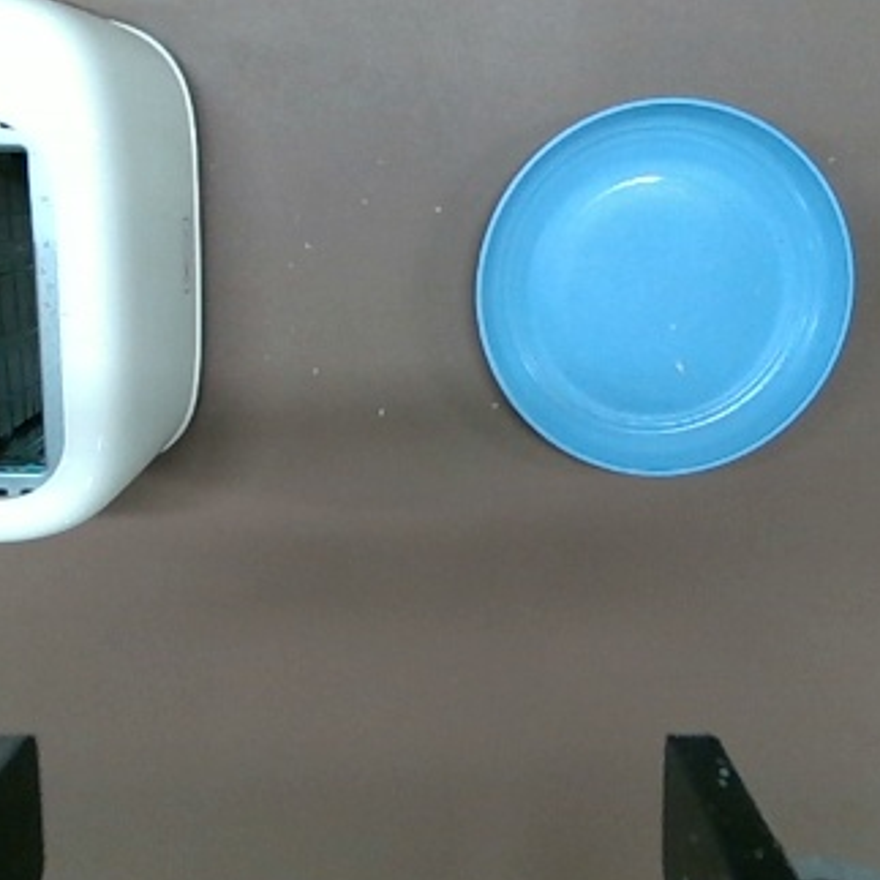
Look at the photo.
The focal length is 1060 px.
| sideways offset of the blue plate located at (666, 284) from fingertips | right by 5.5in |
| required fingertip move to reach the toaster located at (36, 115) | left by 5.4in; up by 5.2in; forward by 9.7in |
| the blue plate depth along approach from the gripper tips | 16.2in |
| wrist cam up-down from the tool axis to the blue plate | up by 2.6in |
